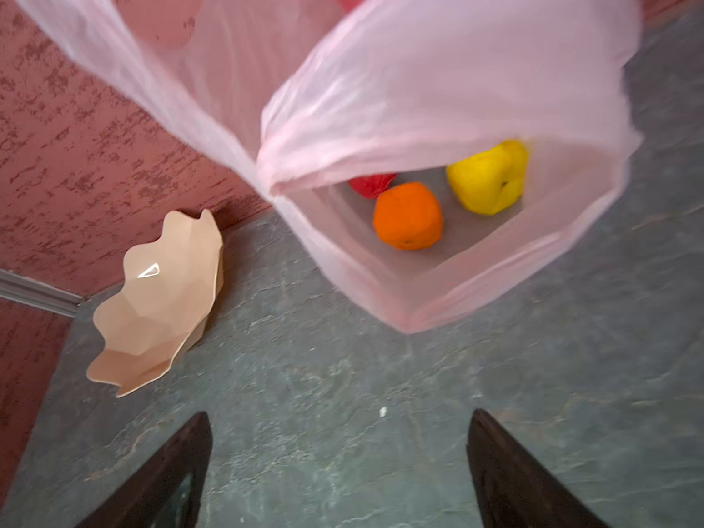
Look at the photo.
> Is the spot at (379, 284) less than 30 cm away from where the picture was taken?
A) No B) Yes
B
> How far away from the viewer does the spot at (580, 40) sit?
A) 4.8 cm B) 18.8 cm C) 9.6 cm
C
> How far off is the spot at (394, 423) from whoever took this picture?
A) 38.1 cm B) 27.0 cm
B
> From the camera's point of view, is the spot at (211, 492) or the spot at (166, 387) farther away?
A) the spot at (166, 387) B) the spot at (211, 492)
A
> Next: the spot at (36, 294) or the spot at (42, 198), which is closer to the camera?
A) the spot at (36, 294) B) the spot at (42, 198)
B
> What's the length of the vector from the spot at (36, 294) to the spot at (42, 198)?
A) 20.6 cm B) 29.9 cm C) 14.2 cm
B
